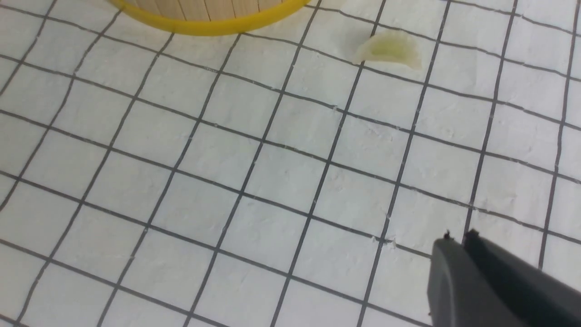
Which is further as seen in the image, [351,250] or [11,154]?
[11,154]

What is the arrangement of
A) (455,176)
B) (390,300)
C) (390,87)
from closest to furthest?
(390,300) < (455,176) < (390,87)

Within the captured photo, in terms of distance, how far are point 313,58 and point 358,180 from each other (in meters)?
0.10

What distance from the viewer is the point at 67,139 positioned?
0.956ft

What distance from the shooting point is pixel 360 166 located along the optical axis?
11.04 inches

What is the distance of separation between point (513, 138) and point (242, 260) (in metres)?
0.20

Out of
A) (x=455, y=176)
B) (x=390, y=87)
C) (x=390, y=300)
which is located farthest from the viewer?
(x=390, y=87)

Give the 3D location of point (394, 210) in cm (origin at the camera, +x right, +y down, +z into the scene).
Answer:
(6.2, 2.5, 26.9)

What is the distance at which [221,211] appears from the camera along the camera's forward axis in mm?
271

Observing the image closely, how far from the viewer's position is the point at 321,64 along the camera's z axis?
310 mm

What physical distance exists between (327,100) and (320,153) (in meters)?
0.04

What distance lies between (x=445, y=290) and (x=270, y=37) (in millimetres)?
271

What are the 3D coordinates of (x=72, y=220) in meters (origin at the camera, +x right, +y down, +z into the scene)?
(-0.148, 0.032, 0.271)

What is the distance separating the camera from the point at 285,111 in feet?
0.97

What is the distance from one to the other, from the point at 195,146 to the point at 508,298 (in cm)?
23.8

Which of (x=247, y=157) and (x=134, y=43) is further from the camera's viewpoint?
(x=134, y=43)

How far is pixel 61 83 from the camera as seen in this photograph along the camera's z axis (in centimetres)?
30.7

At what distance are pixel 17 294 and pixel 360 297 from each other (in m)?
0.21

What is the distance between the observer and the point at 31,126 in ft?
0.97

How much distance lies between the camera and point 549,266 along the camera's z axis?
25.5 centimetres

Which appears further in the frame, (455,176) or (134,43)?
(134,43)

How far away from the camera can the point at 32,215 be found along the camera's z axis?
0.893 feet

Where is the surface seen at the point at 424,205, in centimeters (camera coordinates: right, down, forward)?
(8.2, 2.2, 27.0)
